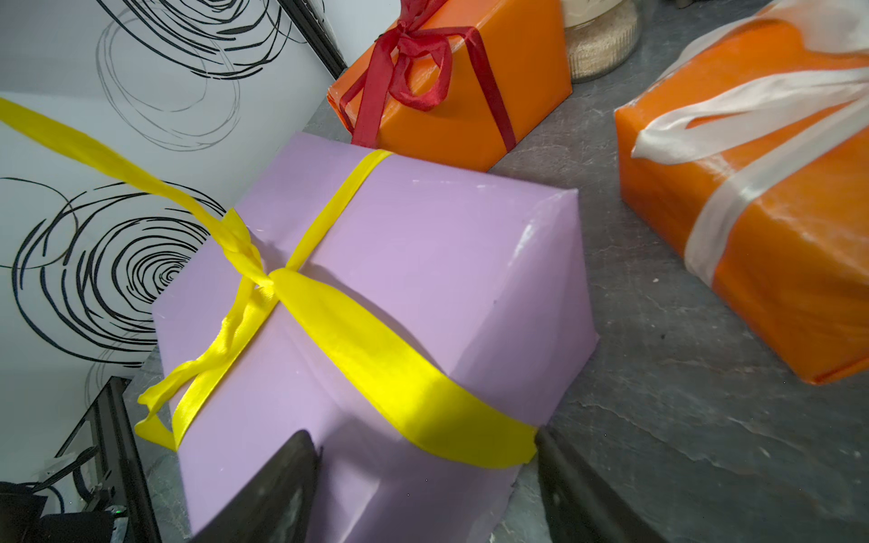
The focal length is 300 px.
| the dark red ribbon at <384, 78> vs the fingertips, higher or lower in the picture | higher |
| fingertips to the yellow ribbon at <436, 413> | 1.4 cm |
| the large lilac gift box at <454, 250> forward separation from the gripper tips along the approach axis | 3.7 cm |
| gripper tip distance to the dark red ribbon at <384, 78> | 24.1 cm |
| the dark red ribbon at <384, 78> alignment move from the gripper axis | left 3.4 cm / up 10.8 cm |
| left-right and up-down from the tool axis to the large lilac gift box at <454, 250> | right 0.9 cm / up 4.6 cm |
